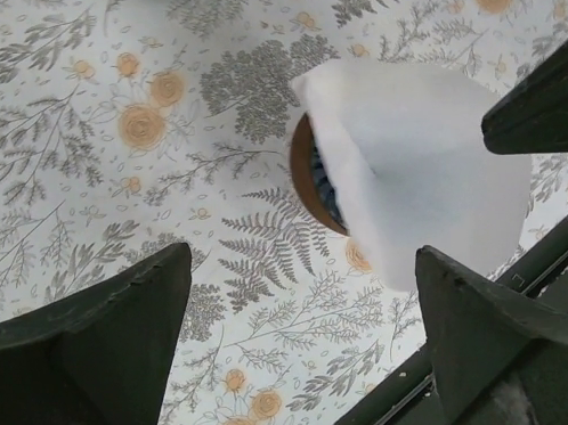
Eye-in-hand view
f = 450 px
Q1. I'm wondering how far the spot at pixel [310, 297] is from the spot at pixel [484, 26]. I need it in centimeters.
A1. The distance is about 32.0 cm.

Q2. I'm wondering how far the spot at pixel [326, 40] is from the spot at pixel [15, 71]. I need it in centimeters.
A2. The distance is about 27.4 cm.

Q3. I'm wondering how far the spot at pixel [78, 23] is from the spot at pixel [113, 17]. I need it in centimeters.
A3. The distance is about 3.0 cm.

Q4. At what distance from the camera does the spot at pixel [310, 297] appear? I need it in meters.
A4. Maybe 0.428 m.

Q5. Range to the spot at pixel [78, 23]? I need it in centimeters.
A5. I'd say 38.6 cm.

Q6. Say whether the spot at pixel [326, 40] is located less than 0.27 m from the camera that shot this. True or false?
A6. False.

